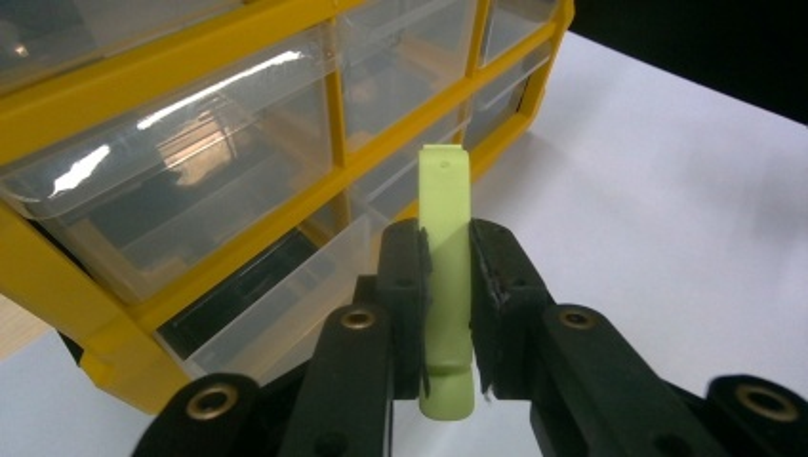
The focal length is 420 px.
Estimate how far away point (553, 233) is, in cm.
35.9
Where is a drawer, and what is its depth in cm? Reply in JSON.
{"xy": [147, 193], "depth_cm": 14.4}
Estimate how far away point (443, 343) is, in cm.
9.0
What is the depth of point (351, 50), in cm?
17.6
